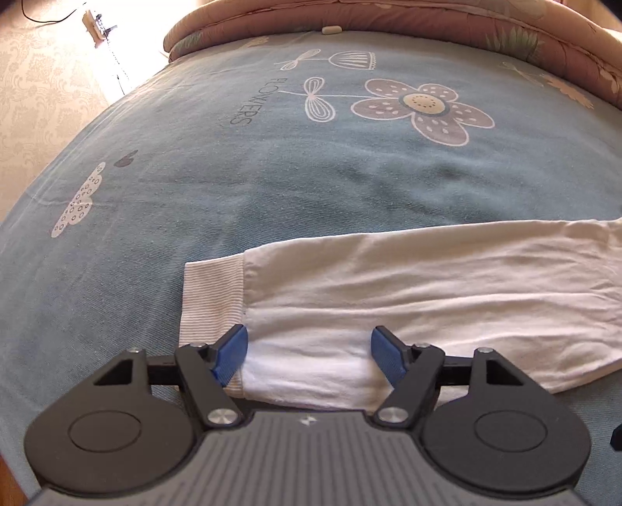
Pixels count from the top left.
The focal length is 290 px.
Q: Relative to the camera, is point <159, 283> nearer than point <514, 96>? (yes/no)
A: yes
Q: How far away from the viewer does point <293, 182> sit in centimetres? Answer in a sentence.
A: Point <293, 182> has a depth from the camera of 23.3 cm.
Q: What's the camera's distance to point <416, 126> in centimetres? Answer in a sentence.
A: The distance from the camera to point <416, 126> is 26.5 cm.
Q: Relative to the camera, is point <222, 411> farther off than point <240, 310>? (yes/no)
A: no
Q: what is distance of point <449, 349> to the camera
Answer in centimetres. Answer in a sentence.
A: Measured from the camera, point <449, 349> is 14.3 cm away.
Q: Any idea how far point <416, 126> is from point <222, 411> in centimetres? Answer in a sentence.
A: In the real scene, point <416, 126> and point <222, 411> are separated by 30.3 cm, point to point.
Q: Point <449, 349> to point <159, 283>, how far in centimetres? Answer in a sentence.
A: Measured point to point, point <449, 349> and point <159, 283> are 19.8 cm apart.
